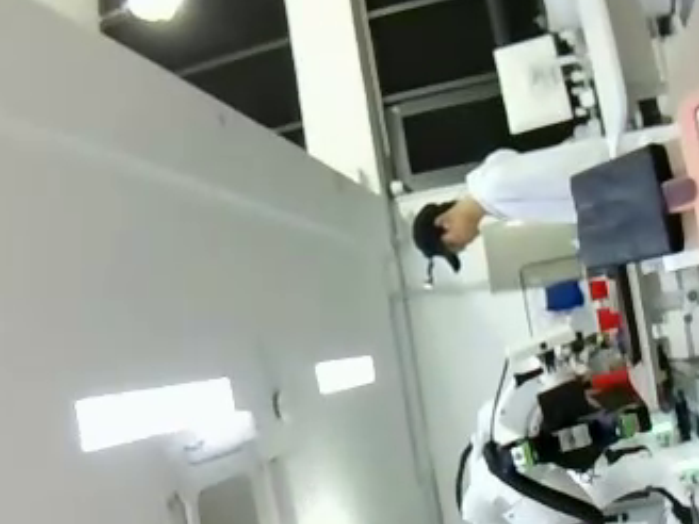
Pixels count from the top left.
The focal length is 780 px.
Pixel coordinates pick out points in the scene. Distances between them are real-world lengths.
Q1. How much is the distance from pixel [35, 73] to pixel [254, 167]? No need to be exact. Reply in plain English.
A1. Roughly 1.6 m.

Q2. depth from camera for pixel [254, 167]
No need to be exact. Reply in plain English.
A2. Close to 3.9 m.

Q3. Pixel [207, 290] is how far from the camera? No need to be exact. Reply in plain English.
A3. Roughly 3.3 m.

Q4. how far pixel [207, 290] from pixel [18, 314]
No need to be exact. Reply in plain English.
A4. ~1.2 m

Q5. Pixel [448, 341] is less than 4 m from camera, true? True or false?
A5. false

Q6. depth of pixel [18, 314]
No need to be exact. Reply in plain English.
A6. 2.2 m.

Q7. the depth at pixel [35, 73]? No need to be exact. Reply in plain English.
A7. That's 2.4 m.

